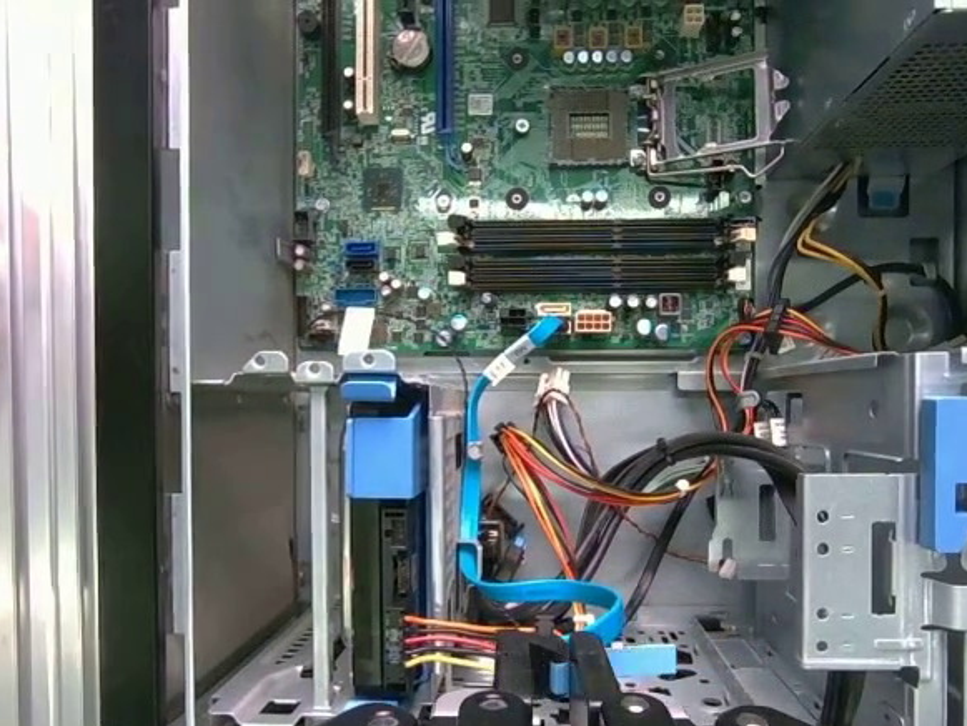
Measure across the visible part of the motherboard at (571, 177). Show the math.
Real span ≈ 24.7 cm
Opposite edges: (298, 177), (758, 177)
Span in pixels = 758 - 298 = 460 px
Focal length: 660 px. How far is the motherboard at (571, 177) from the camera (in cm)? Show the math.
Distance = focal length * real span / span in pixels = 660 * 24.7 / 460 = 35.4 cm
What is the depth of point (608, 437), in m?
0.364
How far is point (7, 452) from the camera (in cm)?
38.9
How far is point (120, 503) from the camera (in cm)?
20.4
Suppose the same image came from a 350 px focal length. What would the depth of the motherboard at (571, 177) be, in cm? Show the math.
Distance = focal length * real span / span in pixels = 350 * 24.7 / 460 = 18.8 cm
